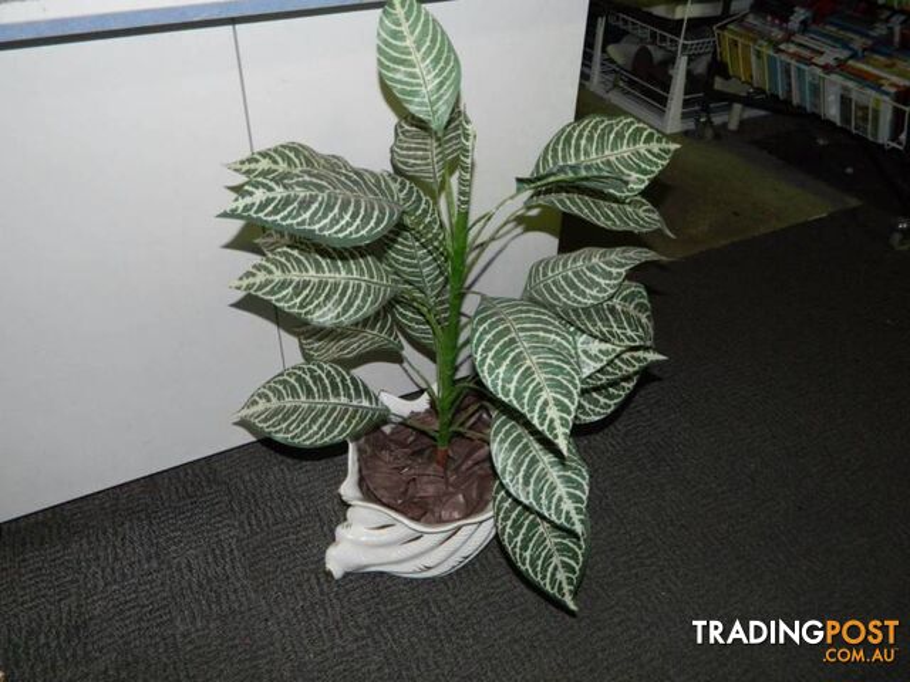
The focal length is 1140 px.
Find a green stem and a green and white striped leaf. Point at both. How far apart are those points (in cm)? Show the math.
Green stem: pixel (451, 341), depth ~ 167.8 cm
Green and white striped leaf: pixel (320, 205), depth ~ 141.0 cm
Gap in the image plane ~ 23.3 cm
Depth gap = 167.8 - 141.0 = 26.8 cm
Straight-line distance = sqrt(gap in the image plane**2 + depth gap**2) = sqrt(23.3**2 + 26.8**2) = 35.5 cm
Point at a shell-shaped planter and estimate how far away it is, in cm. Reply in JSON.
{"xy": [398, 530], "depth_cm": 173.9}
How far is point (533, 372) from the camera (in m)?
1.42
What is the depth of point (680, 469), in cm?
209.0
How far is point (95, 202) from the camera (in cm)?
165.2
